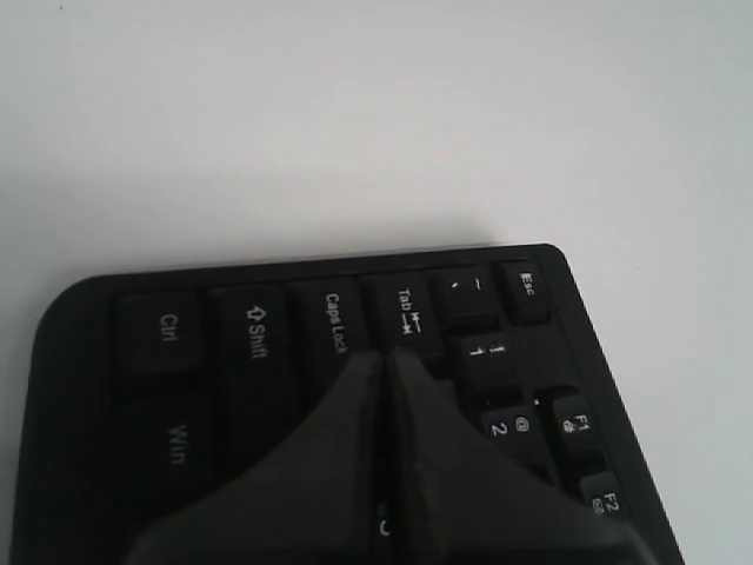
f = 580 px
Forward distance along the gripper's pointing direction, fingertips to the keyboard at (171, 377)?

0.6 cm.

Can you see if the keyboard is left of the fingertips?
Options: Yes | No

Yes

